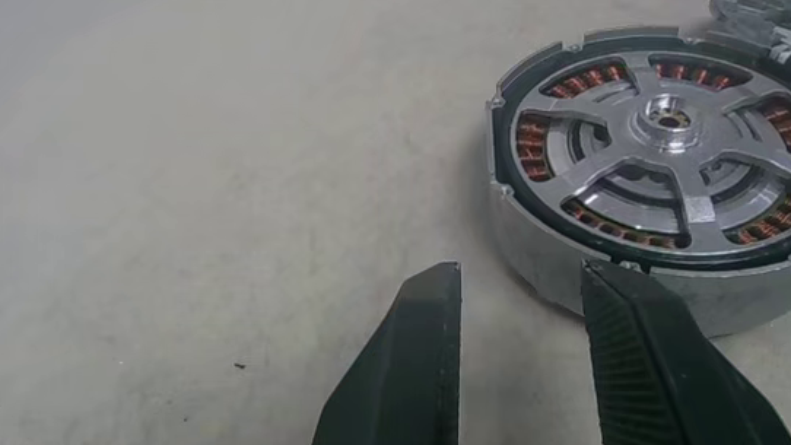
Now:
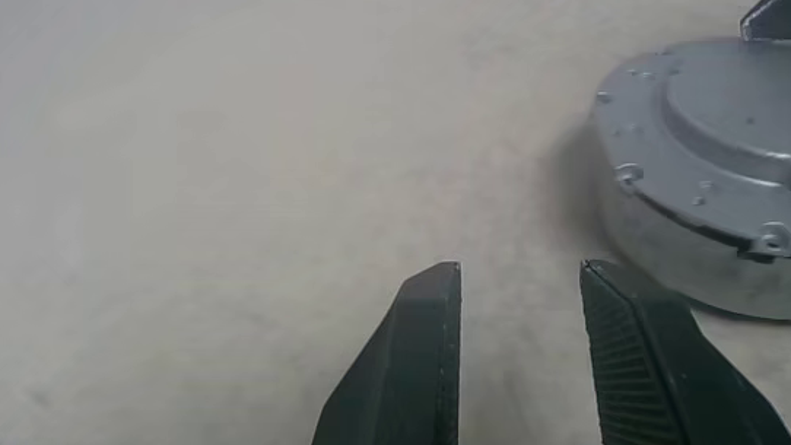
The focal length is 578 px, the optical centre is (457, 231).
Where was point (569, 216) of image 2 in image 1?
[466, 222]
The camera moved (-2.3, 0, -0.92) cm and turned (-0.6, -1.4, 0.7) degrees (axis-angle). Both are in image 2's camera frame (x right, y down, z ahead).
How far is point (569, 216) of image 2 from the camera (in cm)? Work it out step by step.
In image 1: (466, 222)
Lens distortion: small
Without the rotation = (466, 222) rotated by (0.6, 1.4, -0.7) degrees = (480, 216)
Disparity in x = 480 − 569 = -89 px
Pixels from centre = 480 − 457 = 23 px
Depth = (focal length × move right − pixels from centre × move ahead) / disparity = (578 × (-2.3) − 23 × (-0.92)) / (-89) = (-1329.4 − (-21.16)) / (-89) = -1308.24 / (-89) = 14.7 cm
